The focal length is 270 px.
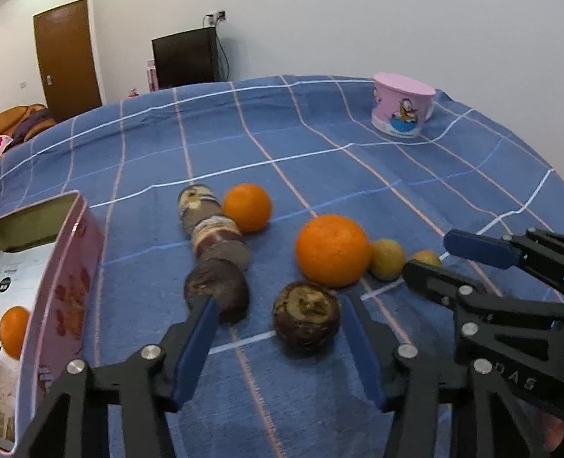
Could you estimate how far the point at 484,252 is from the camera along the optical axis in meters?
0.14

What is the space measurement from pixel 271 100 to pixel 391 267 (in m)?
0.32

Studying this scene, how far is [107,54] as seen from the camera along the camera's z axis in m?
2.48

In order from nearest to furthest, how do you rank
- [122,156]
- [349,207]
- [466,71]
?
[349,207], [122,156], [466,71]

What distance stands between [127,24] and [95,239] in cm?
312.9

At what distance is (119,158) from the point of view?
1.008ft

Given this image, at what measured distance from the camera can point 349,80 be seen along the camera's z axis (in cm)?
41.8

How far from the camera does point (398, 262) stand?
0.525ft

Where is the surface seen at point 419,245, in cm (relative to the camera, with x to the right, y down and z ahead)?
(10.8, 1.2, 19.2)

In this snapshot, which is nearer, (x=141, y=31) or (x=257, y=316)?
(x=257, y=316)

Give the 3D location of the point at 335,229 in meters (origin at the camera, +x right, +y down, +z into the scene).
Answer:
(0.032, 0.000, 0.156)

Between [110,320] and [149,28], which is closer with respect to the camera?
[110,320]

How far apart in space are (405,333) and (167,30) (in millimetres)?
2415

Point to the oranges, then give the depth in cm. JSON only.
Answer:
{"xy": [333, 248], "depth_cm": 14.9}

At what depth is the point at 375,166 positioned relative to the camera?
0.27 m

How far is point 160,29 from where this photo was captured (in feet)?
5.33

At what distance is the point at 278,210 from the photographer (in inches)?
8.86

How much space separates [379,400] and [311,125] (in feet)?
1.22
